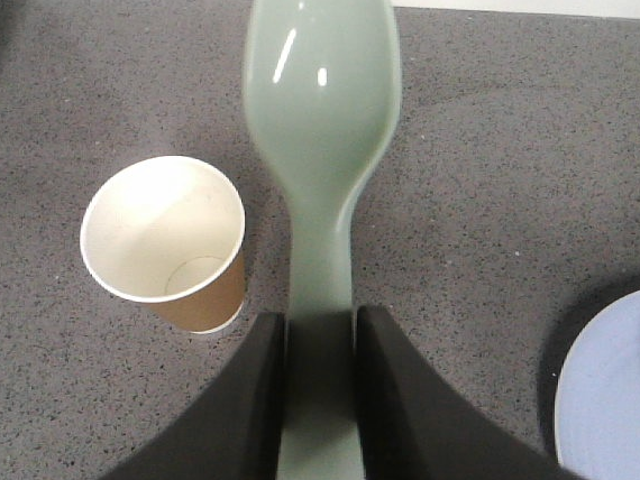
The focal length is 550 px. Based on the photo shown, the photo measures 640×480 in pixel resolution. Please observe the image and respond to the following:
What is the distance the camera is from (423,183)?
0.459 metres

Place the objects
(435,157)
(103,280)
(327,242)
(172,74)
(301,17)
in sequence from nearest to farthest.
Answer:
(327,242) → (301,17) → (103,280) → (435,157) → (172,74)

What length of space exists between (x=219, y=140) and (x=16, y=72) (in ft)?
0.681

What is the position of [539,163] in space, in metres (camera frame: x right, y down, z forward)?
(0.186, -0.065, 0.469)

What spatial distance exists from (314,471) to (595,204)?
423mm

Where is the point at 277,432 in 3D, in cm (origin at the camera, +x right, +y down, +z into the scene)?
(-0.5, 2.5, 7.4)

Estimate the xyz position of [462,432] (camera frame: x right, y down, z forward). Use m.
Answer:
(0.018, 0.025, 0.074)

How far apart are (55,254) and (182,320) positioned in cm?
15.7

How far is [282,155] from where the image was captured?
151mm

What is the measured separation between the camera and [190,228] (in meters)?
0.376

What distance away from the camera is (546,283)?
423mm

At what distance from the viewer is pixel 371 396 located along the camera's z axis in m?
0.083

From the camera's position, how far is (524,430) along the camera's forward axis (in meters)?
0.379

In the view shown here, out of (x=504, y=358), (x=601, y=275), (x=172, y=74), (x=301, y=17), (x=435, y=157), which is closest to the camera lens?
(x=301, y=17)

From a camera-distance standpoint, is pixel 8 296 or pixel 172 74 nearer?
pixel 8 296

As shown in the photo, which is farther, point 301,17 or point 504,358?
point 504,358

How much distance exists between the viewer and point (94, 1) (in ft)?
1.778

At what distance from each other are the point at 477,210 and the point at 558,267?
7.4 centimetres

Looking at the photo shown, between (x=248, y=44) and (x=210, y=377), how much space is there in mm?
284

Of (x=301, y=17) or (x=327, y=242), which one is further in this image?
(x=301, y=17)

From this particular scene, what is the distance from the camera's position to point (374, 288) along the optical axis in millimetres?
421

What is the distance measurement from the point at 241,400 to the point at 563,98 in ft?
1.638

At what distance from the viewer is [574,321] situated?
40.9 cm
